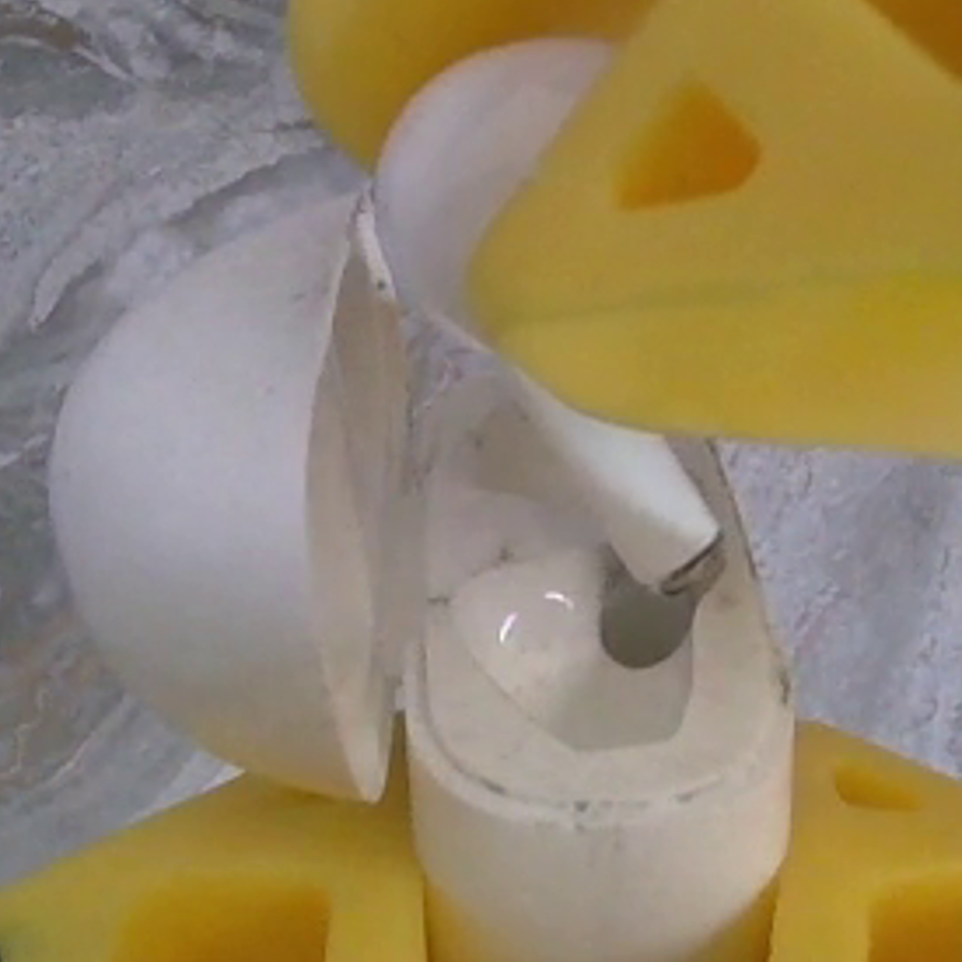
How long is the lid please?
A: 1.4 centimeters
B: 5.5 centimeters
C: 2.8 centimeters
D: 0.7 centimeters
C
Find the true width of the lid.
A: 2.9 centimeters
B: 1.8 centimeters
B
please estimate depth for the lid
A: 6.6 centimeters
B: 4.4 centimeters
A
